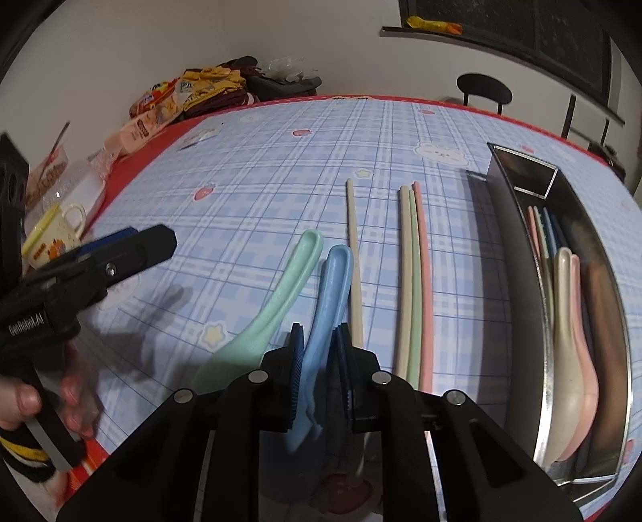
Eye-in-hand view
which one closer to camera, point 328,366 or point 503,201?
Point 328,366
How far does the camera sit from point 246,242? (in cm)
Around 18.9 centimeters
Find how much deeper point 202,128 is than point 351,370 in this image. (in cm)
Around 34.9 centimeters
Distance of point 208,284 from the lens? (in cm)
Around 16.8 centimeters
